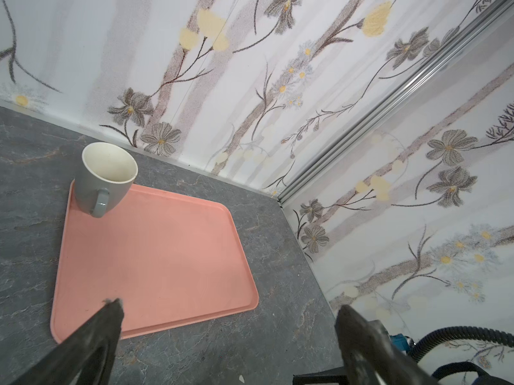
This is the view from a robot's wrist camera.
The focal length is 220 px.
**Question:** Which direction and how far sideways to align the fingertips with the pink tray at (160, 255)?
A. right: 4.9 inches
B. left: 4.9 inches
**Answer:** B

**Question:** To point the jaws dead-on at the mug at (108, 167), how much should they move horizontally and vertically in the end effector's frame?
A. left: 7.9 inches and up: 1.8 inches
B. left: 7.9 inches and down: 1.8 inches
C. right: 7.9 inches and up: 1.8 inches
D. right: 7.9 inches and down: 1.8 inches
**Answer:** B

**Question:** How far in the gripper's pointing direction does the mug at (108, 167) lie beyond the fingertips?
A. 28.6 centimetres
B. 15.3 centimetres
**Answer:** A

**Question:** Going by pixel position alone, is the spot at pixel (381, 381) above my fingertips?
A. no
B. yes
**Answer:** A

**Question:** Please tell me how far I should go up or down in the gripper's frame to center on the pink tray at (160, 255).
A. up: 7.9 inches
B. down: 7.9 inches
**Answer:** B

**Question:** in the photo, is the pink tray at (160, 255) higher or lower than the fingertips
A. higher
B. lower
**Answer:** A

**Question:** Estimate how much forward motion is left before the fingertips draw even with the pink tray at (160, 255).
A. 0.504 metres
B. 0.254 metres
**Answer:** B

